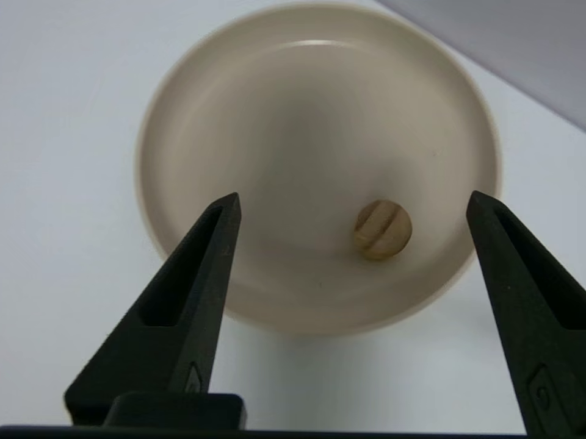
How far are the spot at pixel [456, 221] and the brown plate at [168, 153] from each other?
About 7.9 inches.
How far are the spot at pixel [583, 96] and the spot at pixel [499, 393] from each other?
About 8.7 inches.
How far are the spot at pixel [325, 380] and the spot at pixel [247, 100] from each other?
About 8.1 inches.
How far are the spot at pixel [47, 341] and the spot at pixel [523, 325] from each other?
About 10.4 inches.
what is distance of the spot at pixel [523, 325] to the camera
About 3.5 inches.
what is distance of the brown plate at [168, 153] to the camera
About 11.1 inches.
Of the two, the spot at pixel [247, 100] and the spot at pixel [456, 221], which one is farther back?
The spot at pixel [247, 100].
